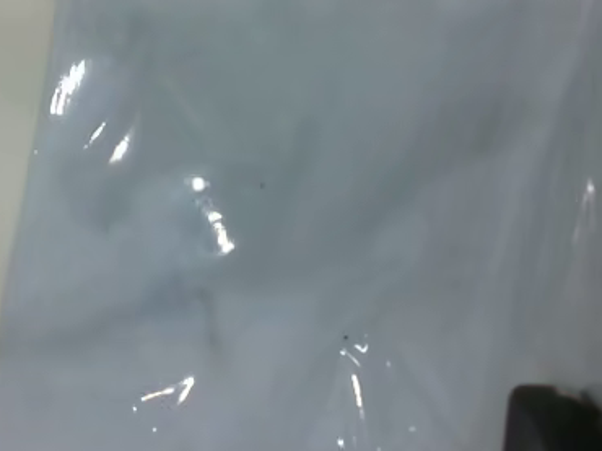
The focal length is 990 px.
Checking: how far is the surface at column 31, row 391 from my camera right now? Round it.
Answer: The surface at column 31, row 391 sits about 25 centimetres away.
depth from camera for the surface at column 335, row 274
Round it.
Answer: Depth: 26 centimetres.
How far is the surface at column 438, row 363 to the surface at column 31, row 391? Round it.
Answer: Around 10 centimetres, point to point.
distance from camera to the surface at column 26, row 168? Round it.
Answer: The depth is 27 centimetres.
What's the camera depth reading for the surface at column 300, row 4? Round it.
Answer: The depth is 28 centimetres.
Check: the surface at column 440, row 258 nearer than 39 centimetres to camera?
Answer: Yes.
